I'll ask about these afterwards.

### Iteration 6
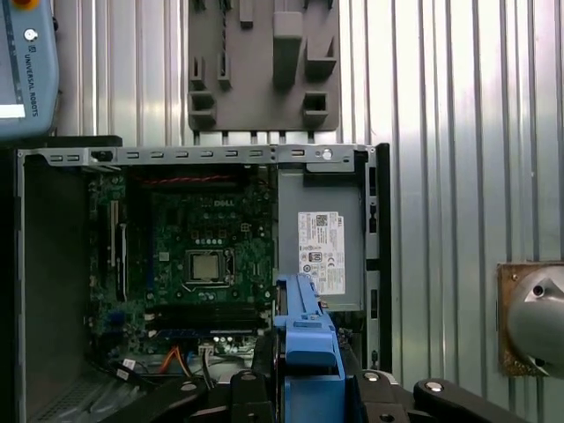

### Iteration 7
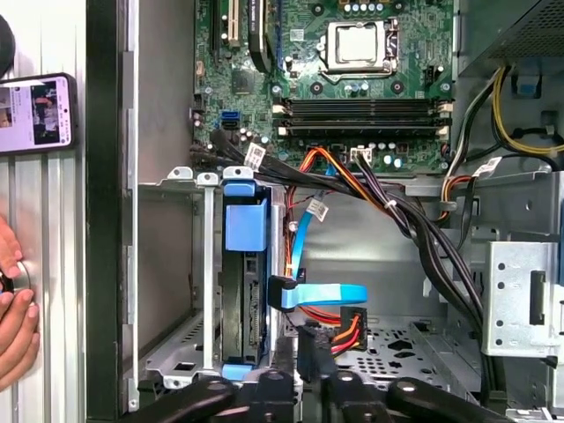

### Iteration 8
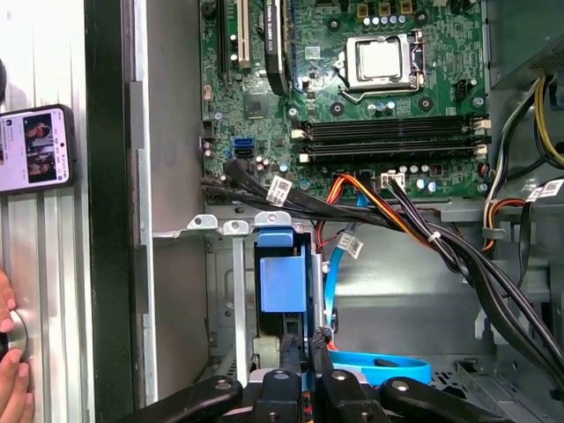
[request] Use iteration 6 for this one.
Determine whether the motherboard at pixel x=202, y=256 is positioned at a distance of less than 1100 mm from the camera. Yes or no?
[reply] yes
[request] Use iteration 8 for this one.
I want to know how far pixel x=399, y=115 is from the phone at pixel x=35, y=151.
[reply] Looks like 339 mm.
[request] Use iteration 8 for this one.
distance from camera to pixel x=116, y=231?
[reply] Estimated at 154 mm.
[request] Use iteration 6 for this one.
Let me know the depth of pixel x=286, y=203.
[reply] The depth is 327 mm.
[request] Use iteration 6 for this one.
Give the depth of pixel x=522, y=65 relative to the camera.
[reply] Maybe 492 mm.
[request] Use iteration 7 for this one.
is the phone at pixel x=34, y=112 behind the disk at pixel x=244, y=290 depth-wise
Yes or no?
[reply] yes
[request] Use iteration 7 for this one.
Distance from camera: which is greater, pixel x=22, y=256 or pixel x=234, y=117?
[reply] Probably pixel x=22, y=256.
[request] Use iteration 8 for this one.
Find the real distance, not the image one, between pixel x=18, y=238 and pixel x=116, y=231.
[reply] That's roughly 272 mm.
